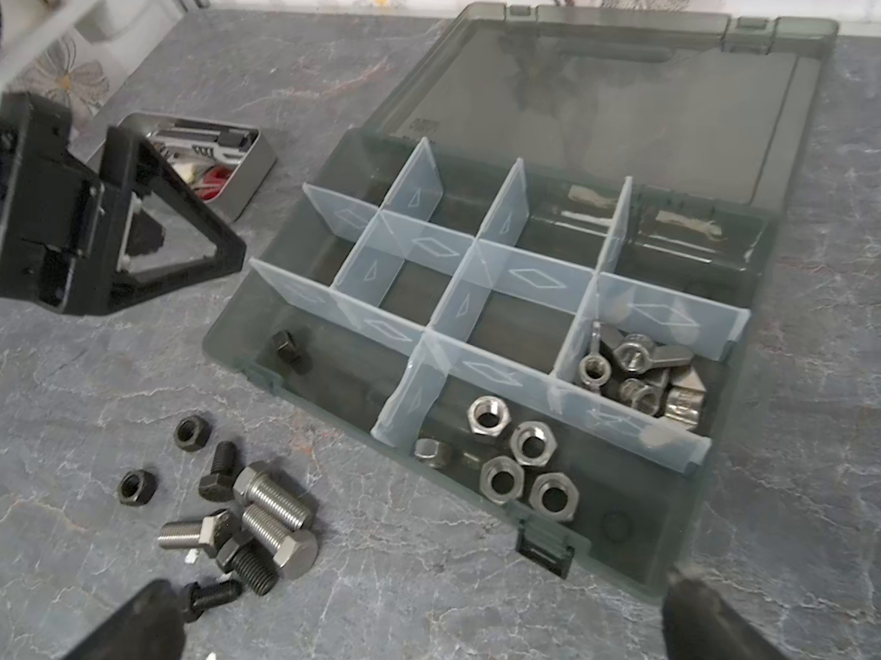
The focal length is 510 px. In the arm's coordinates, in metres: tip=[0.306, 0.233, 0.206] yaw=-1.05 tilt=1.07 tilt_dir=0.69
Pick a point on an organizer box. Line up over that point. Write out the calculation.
Organizer box: at (643, 496)
Spot straight below the gripper: (530, 657)
Error right in the image ≈ 0.067 m
Error up in the image ≈ 0.066 m
Image right, in the arm's axes = (cos(yaw), sin(yaw)) = (cos(-1.05), sin(-1.05)) = (0.498, -0.867)
Image up, in the arm's axes = (-sin(yaw), cos(yaw)) = (0.867, 0.498)
Move = error right × image right + error up × image up = 0.067 × (0.498, -0.867) + 0.066 × (0.867, 0.498) = (0.091, -0.025) m
New position = tip + move = (0.306, 0.233) + (0.091, -0.025) = (0.397, 0.208) m
Distance to move = √(0.091² + (-0.025)²) = 0.094 m
Lined up before moving (within 0.02 m)? 0.094 ≥ 0.02, so no
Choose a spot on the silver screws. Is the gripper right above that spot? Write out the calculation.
Silver screws: at (277, 503)
Spot straight below the gripper: (530, 657)
Error right in the image ≈ -0.141 m
Error up in the image ≈ 0.073 m
Image right, in the arm's axes = (cos(yaw), sin(yaw)) = (cos(-1.05), sin(-1.05)) = (0.498, -0.867)
Image up, in the arm's axes = (-sin(yaw), cos(yaw)) = (0.867, 0.498)
Move = error right × image right + error up × image up = -0.141 × (0.498, -0.867) + 0.073 × (0.867, 0.498) = (-0.007, 0.159) m
New position = tip + move = (0.306, 0.233) + (-0.007, 0.159) = (0.299, 0.392) m
Distance to move = √((-0.007)² + 0.159²) = 0.159 m
Lined up (within 0.02 m)? 0.159 ≥ 0.02, so no
